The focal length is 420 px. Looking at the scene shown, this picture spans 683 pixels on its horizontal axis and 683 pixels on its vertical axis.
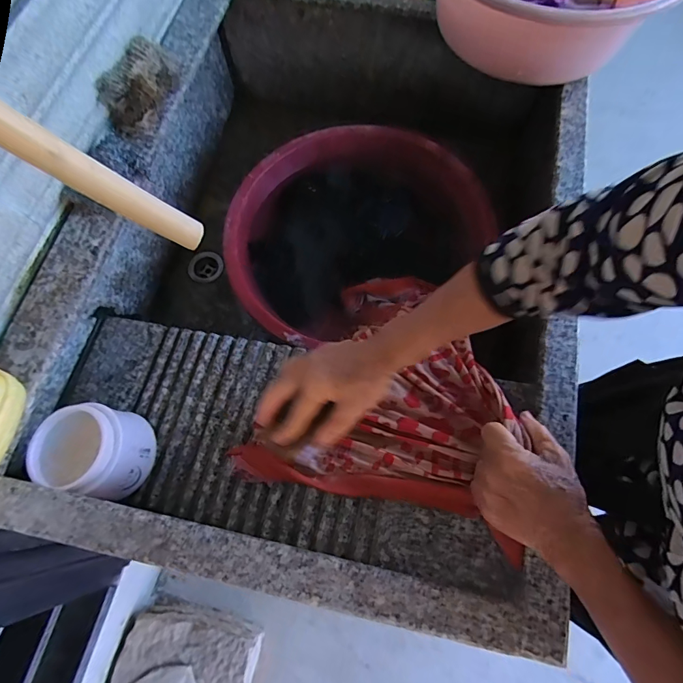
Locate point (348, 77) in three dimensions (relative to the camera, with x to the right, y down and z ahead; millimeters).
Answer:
(12, -461, 728)

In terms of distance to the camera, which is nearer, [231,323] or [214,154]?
[231,323]

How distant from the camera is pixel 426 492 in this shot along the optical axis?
40.8 centimetres

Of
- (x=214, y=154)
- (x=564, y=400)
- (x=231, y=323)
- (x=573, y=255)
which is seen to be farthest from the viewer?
(x=214, y=154)

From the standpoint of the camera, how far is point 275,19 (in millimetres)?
664

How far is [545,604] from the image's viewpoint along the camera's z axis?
346 millimetres

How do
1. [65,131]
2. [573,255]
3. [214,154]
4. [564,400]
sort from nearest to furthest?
[573,255]
[564,400]
[65,131]
[214,154]

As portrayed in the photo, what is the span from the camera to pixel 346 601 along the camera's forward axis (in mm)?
352

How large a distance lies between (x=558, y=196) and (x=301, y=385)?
0.38 metres

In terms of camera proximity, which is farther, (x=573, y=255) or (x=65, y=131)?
(x=65, y=131)

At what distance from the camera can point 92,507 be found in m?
0.38

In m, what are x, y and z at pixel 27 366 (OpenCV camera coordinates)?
(-0.322, 0.026, 0.434)

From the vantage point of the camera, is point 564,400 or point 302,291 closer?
point 564,400

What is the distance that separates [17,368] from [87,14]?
38.4 centimetres

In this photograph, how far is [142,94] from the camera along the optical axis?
1.702 feet

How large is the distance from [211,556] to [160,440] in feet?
0.57

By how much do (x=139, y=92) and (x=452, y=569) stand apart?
2.103ft

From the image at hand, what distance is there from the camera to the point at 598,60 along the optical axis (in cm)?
50.2

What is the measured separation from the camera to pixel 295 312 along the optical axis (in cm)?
68.0

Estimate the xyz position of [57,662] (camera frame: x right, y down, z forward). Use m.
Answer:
(-0.524, 0.592, 0.774)

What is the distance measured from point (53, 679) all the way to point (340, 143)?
3.482 ft

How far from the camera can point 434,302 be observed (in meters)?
0.35

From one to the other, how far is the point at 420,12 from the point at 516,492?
0.65m
